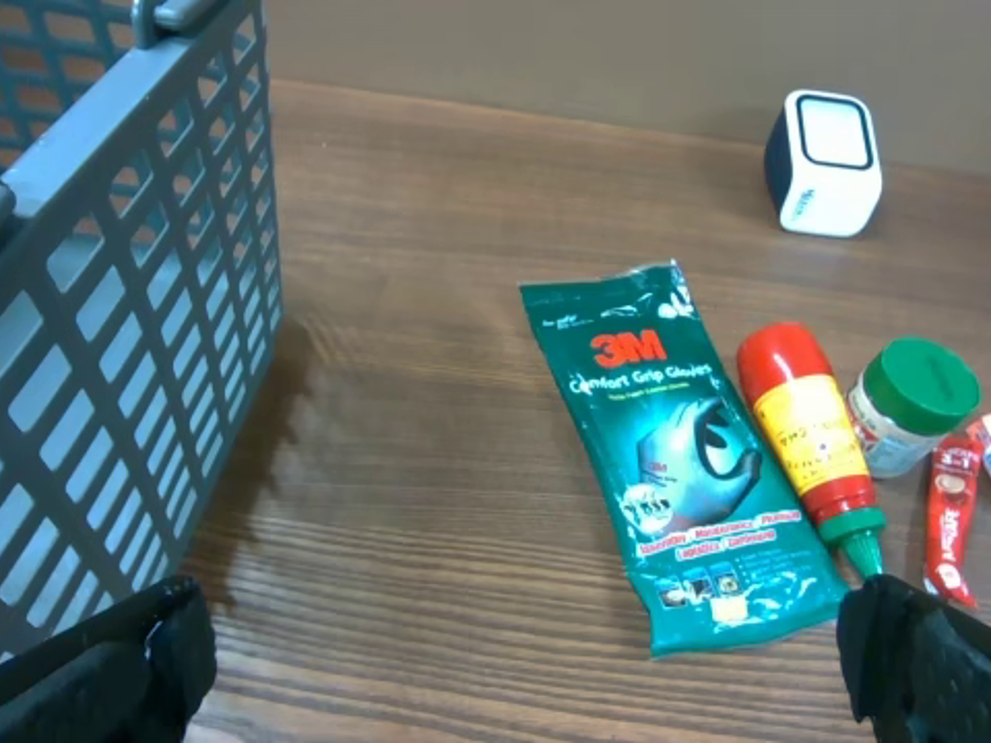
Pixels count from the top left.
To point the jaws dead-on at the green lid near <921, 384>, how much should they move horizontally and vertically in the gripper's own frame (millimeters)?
It's 245 millimeters right and 122 millimeters down.

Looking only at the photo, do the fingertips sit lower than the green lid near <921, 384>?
Yes.

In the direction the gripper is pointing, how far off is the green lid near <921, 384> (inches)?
I'd say 12.2 inches.

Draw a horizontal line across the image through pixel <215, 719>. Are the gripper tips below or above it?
The gripper tips appear above pixel <215, 719> in the image.

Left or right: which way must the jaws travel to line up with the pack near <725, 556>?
Right, as far as I can tell.

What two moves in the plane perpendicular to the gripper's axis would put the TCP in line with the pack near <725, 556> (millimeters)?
Shift 112 millimeters right and 201 millimeters down.

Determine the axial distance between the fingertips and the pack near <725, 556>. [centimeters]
24.0 centimeters.

